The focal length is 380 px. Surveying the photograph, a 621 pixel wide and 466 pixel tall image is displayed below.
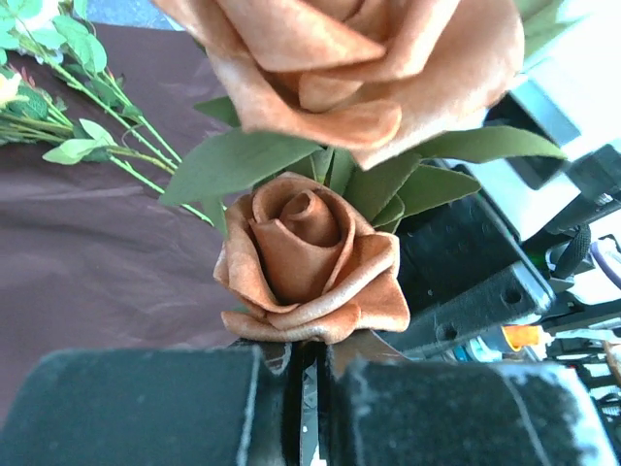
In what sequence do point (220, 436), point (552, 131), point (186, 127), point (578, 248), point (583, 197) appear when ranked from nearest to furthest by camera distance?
1. point (220, 436)
2. point (552, 131)
3. point (583, 197)
4. point (578, 248)
5. point (186, 127)

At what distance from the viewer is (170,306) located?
0.465 m

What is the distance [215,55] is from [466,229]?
140mm

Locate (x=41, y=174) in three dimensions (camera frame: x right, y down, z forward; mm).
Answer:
(-306, -67, 418)

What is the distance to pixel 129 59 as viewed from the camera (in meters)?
0.580

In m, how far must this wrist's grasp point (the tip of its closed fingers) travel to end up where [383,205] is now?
0.052

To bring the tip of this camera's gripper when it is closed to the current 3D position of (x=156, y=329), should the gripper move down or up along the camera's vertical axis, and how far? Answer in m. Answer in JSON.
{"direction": "down", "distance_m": 0.092}

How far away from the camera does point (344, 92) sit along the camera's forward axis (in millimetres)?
74

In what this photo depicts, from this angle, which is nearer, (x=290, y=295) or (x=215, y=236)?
(x=290, y=295)

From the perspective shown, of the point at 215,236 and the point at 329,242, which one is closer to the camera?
the point at 329,242

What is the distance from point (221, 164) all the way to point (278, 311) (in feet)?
0.124

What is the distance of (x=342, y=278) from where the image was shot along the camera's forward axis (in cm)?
9.5

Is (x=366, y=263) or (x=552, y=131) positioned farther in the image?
(x=552, y=131)

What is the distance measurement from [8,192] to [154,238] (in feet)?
0.510

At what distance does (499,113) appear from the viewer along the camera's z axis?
0.547 feet

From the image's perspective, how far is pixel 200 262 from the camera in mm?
523

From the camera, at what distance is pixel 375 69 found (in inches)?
2.78

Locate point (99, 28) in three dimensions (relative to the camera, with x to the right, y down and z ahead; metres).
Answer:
(-0.325, -0.310, 0.564)

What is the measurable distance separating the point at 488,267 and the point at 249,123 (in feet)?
0.449

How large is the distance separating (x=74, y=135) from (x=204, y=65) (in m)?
0.339

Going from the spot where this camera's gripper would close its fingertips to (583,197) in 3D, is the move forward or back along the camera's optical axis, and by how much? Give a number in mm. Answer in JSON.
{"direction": "forward", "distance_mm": 56}

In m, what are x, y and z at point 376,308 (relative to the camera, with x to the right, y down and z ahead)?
(0.016, 0.019, 0.097)

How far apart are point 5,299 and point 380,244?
40.3 cm

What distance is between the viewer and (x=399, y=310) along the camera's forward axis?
0.326ft

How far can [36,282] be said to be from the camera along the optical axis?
1.231 ft

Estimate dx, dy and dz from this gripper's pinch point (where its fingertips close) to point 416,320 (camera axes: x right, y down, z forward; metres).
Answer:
(0.049, 0.022, 0.029)

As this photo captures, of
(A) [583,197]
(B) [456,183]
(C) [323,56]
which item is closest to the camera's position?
(C) [323,56]
